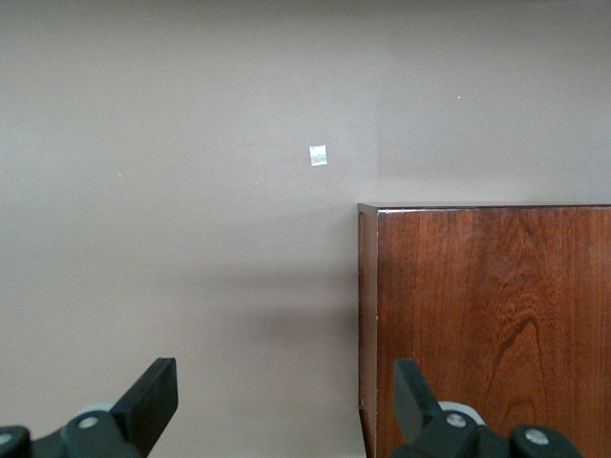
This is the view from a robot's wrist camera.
Out of the box @ (493, 324) and the surface at (107, 330), which is closer in?
I'd say the box @ (493, 324).
Out of the surface at (412, 308) and the surface at (302, 108), which is closer in?
I'd say the surface at (412, 308).
Out of the surface at (310, 212) and the surface at (426, 442), which is closer in?
I'd say the surface at (426, 442).
Guess how far the surface at (207, 37) is from the lens.
It's 557 millimetres away.
What's the depth to the surface at (293, 233)?
The surface at (293, 233) sits about 584 millimetres away.
The surface at (293, 233) and the box @ (493, 324): distance?
roughly 311 millimetres
Now find how far the surface at (412, 308) is from the surface at (107, 330).
approx 503 millimetres
